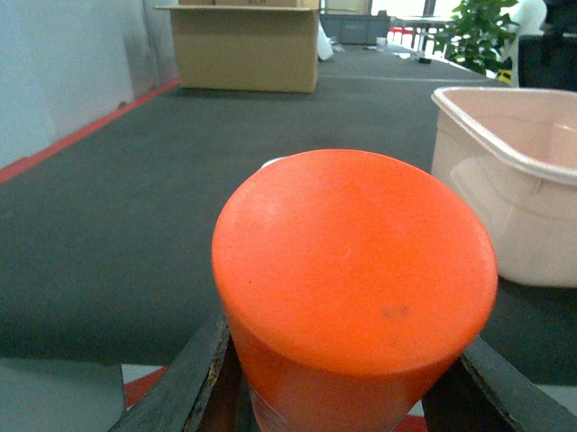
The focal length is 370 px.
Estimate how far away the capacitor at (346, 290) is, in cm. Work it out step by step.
True size ~ 4.7 cm
Endpoints: (217, 290), (497, 290)
Size in the image = 497 - 217 = 280 px
Distance from the camera = focal length * true size / size in the image = 370 * 4.7 / 280 = 6.2 cm
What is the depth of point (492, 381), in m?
0.068
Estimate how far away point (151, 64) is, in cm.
122.7
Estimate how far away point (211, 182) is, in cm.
61.1
